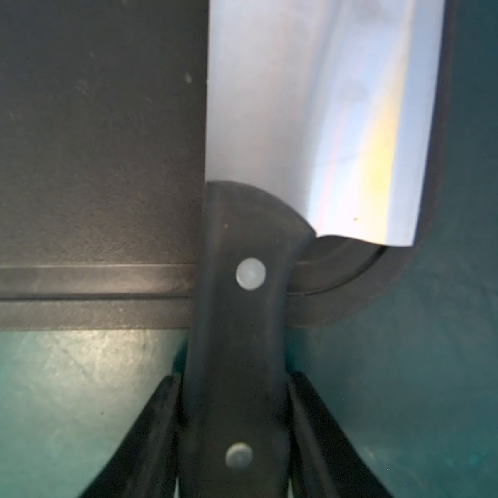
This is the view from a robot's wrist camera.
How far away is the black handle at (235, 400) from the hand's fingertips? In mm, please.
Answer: 25 millimeters
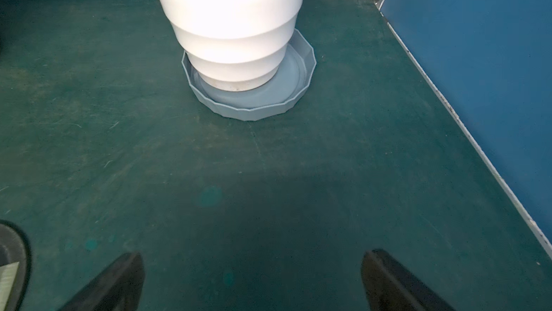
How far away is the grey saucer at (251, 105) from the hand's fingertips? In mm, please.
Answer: 158 millimeters
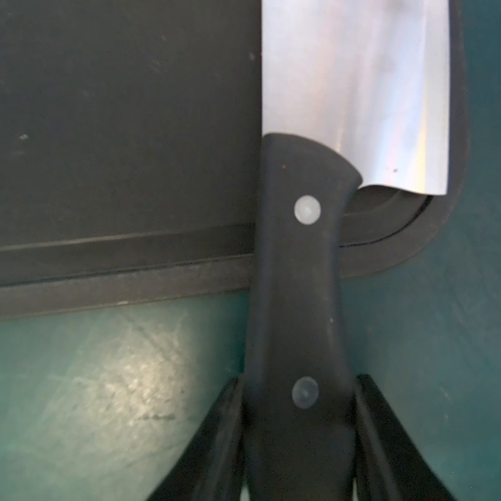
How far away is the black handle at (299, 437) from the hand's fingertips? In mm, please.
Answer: 18 millimeters
